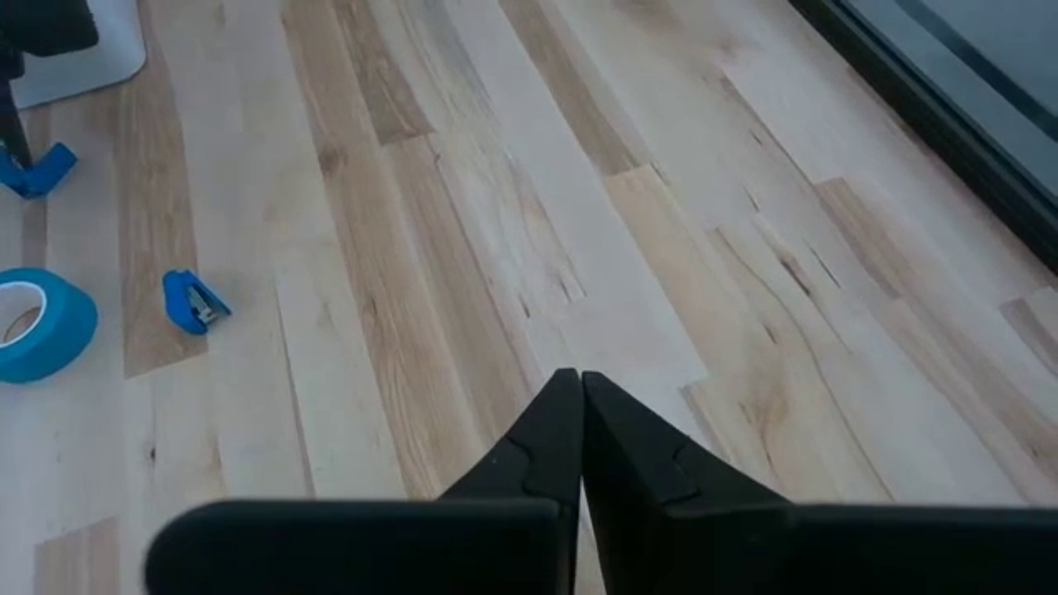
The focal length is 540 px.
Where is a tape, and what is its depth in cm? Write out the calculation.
Position in the image: (50, 314)
Endpoints: (48, 273), (48, 376)
Size in pixels = 376 - 273 = 103 px
Actual size ≈ 5.8 cm
Distance = focal length × actual size / size in pixels = 540 × 5.8 / 103 = 30.4 cm
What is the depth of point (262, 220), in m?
0.353
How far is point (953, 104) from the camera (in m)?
0.372
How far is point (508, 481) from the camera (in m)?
0.063
